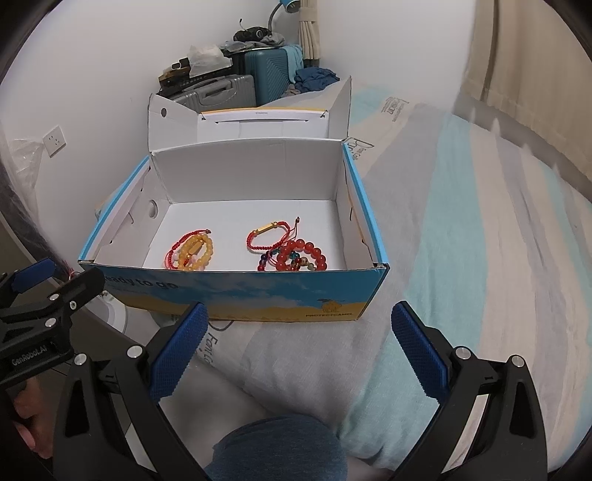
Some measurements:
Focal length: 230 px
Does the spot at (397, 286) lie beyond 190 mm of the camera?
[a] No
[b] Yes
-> [b]
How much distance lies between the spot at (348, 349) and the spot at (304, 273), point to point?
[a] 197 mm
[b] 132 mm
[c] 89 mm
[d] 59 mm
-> [b]
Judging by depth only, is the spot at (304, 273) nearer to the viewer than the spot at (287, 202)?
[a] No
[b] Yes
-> [b]
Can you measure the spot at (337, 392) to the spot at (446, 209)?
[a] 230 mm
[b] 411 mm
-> [b]
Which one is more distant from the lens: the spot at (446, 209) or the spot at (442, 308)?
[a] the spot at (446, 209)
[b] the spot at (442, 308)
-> [a]
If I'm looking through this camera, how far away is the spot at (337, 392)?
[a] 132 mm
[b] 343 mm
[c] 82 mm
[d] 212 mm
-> [d]
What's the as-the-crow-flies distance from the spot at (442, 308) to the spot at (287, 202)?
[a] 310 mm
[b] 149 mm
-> [a]
